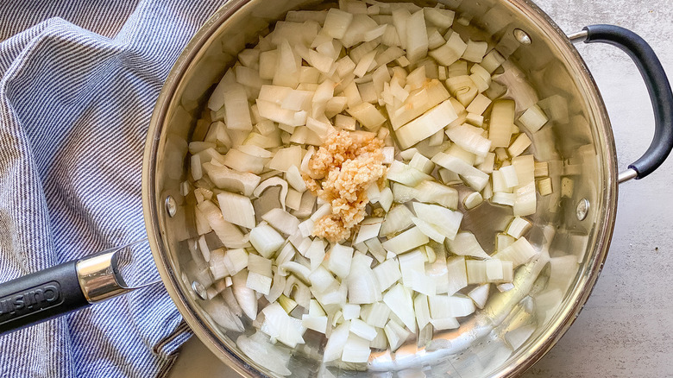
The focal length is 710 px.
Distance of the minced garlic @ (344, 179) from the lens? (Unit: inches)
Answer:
16.8
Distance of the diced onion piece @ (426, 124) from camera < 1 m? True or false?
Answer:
True
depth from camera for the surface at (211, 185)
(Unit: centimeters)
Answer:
46.1
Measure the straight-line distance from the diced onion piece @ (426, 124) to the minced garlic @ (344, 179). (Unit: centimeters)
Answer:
6.7
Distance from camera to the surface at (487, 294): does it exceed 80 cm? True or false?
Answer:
False
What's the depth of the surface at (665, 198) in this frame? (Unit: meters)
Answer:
0.468
